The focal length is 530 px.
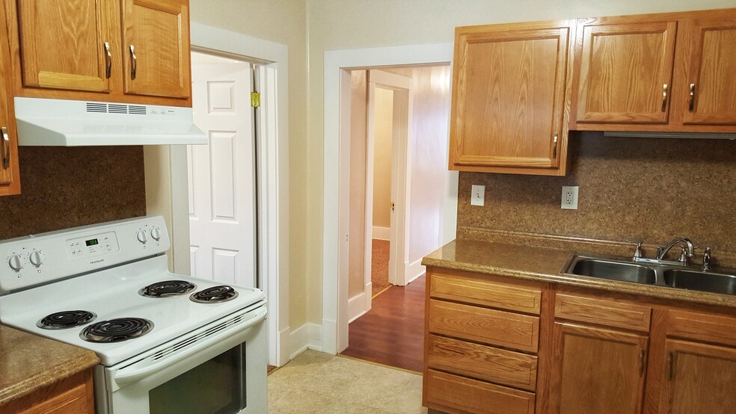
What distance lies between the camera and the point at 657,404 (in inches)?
88.7

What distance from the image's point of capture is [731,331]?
2084 millimetres

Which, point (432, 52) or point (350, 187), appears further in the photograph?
point (350, 187)

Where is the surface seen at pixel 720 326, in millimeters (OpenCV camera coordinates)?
(1401, 477, 2102)

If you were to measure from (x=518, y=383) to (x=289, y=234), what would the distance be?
1.65 metres

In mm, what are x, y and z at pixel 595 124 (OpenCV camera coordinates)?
(1062, -385, 2467)

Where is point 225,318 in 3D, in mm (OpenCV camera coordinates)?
(-521, 408, 1933)

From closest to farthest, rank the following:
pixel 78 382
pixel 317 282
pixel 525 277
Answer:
1. pixel 78 382
2. pixel 525 277
3. pixel 317 282

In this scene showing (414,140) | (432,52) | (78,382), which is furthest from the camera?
(414,140)

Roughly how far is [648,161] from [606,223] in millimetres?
377

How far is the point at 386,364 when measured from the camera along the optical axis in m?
3.46

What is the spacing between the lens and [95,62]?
1771mm

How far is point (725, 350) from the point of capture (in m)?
2.10

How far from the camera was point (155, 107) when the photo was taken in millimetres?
1984

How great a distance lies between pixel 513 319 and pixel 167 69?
1.86 m

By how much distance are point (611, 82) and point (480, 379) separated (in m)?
1.54

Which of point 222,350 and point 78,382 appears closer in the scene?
point 78,382

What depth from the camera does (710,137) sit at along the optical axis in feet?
8.13

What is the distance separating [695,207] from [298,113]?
90.1 inches

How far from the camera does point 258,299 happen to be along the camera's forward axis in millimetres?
2111

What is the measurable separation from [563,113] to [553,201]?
1.88 feet

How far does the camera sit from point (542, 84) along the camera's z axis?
254cm

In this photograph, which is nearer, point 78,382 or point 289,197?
point 78,382
